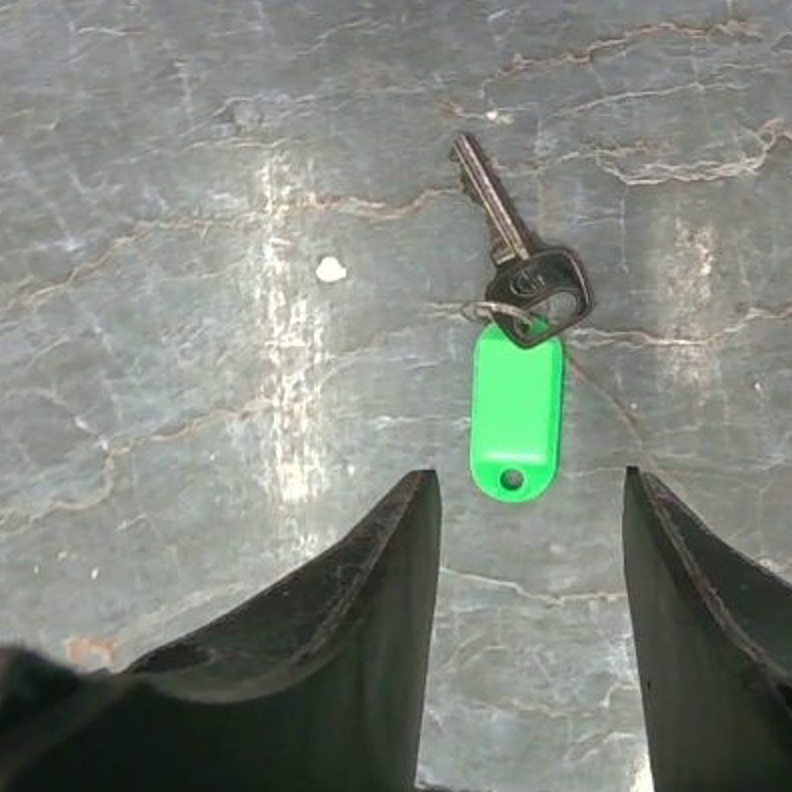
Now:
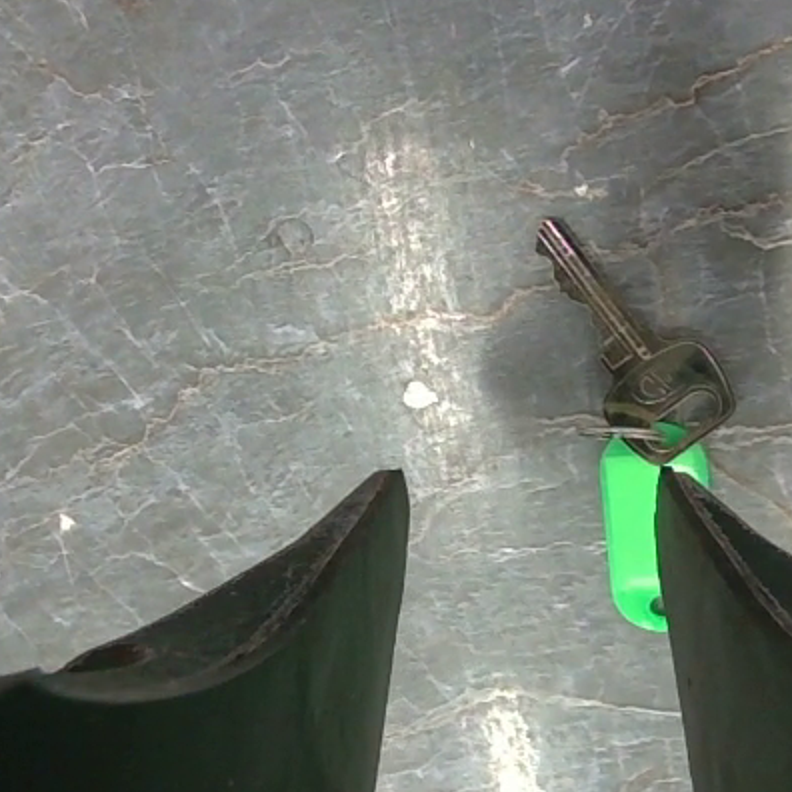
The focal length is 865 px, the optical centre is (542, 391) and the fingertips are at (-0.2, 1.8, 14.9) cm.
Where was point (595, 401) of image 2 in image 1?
[479, 292]
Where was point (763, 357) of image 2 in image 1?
[616, 272]
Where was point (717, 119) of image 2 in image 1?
[604, 75]
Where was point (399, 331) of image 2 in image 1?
[323, 211]
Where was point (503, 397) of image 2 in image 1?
[402, 279]
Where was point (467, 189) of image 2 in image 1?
[400, 99]
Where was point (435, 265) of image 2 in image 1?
[363, 158]
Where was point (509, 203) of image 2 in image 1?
[432, 116]
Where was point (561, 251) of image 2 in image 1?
[469, 162]
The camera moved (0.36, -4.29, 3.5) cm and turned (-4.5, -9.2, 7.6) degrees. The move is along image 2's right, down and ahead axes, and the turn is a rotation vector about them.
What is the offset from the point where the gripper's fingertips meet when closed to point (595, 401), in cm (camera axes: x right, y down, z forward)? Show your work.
In image 1: (479, 292)
Lens distortion: small
With the camera's turn undone = (479, 292) rotated by (4.5, 9.2, -7.6) degrees = (601, 223)
Parallax in y = 223 - 401 = -178 px
Pixels from centre = 223 - 391 = -168 px
Depth = (focal length · move down - pixels from centre · move ahead) / parallax = (865 · (-4.29) - (-168) · 3.5) / (-178) = (-3710.85 - (-588)) / (-178) = -3122.85 / (-178) = 17.5 cm
Right of the camera = (x - centre x) · depth / focal length = (595 - 542) · 17.5 / 865 = 1.1 cm
Down from the camera = (y - centre y) · depth / focal length = (401 - 391) · 17.5 / 865 = 0.2 cm
From the fingertips = (right, down, depth) - fingertips = (1.1, 0.2, 17.5) - (-0.2, 1.8, 14.9) = (1.3, -1.6, 2.6) cm
Is that point where the fingertips would close? no
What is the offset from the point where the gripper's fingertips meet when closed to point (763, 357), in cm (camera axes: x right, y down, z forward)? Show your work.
In image 1: (616, 272)
Lens distortion: small
With the camera's turn undone = (616, 272) rotated by (4.5, 9.2, -7.6) degrees = (739, 179)
Parallax in y = 179 - 357 = -178 px
Pixels from centre = 179 - 391 = -212 px
Depth = (focal length · move down - pixels from centre · move ahead) / parallax = (865 · (-4.29) - (-212) · 3.5) / (-178) = (-3710.85 - (-742)) / (-178) = -2968.85 / (-178) = 16.7 cm
Right of the camera = (x - centre x) · depth / focal length = (763 - 542) · 16.7 / 865 = 4.3 cm
Down from the camera = (y - centre y) · depth / focal length = (357 - 391) · 16.7 / 865 = -0.7 cm
From the fingertips = (right, down, depth) - fingertips = (4.3, -0.7, 16.7) - (-0.2, 1.8, 14.9) = (4.5, -2.5, 1.8) cm
Is that point where the fingertips would close? no
